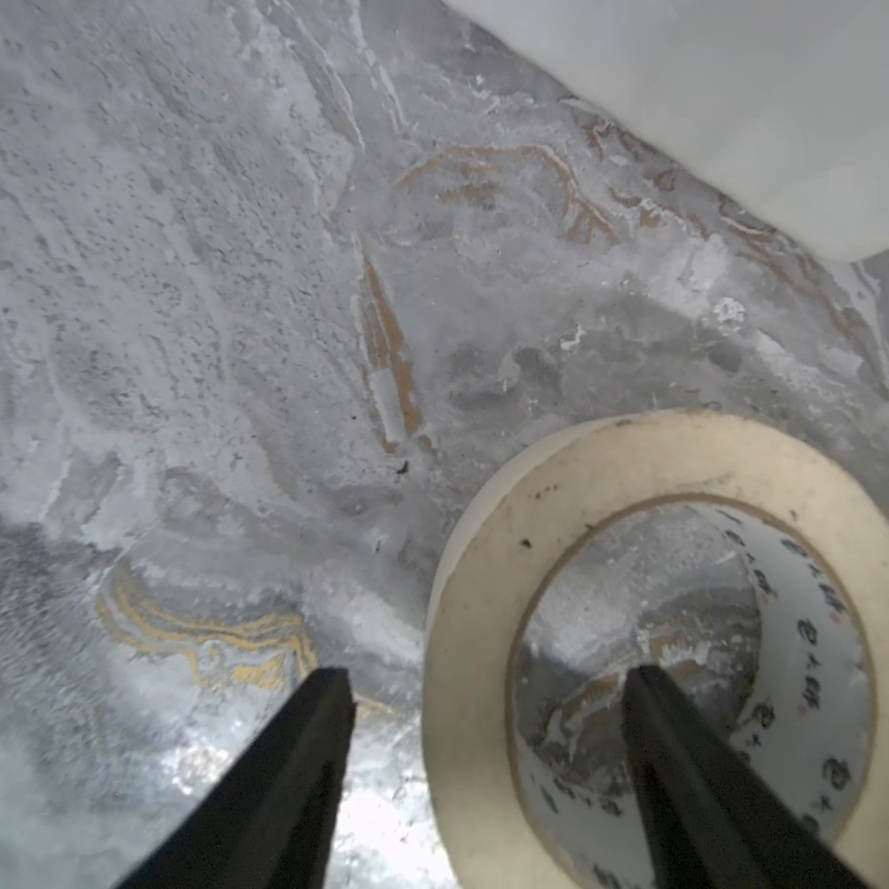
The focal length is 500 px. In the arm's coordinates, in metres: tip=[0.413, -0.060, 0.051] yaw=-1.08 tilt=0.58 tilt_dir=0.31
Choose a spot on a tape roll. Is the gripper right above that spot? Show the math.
Tape roll: at (812, 532)
Spot straight below the gripper: (486, 689)
Error right in the image ≈ 0.071 m
Error up in the image ≈ 0.028 m
Image right, in the arm's axes = (cos(yaw), sin(yaw)) = (cos(-1.08), sin(-1.08)) = (0.471, -0.882)
Image up, in the arm's axes = (-sin(yaw), cos(yaw)) = (0.882, 0.471)
Move = error right × image right + error up × image up = 0.071 × (0.471, -0.882) + 0.028 × (0.882, 0.471) = (0.058, -0.049) m
New position = tip + move = (0.413, -0.060) + (0.058, -0.049) = (0.471, -0.109) m
Distance to move = √(0.058² + (-0.049)²) = 0.076 m
Lined up (within 0.02 m)? 0.076 ≥ 0.02, so no
